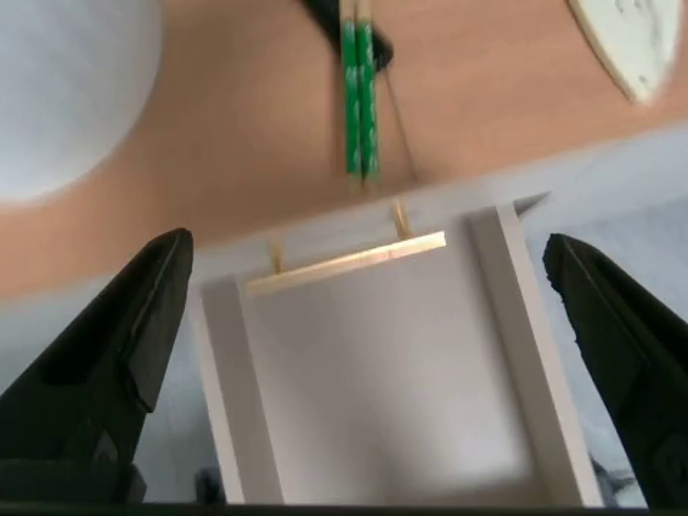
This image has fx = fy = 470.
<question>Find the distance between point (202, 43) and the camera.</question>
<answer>The camera is 22.8 cm from point (202, 43).</answer>
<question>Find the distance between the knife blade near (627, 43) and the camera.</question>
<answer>The camera is 20.3 cm from the knife blade near (627, 43).</answer>
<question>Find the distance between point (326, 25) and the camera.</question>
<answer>The camera is 22.3 cm from point (326, 25).</answer>
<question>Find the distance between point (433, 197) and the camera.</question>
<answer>The camera is 23.2 cm from point (433, 197).</answer>
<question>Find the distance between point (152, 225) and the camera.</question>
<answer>The camera is 21.8 cm from point (152, 225).</answer>
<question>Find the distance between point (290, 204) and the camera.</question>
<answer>The camera is 21.4 cm from point (290, 204).</answer>
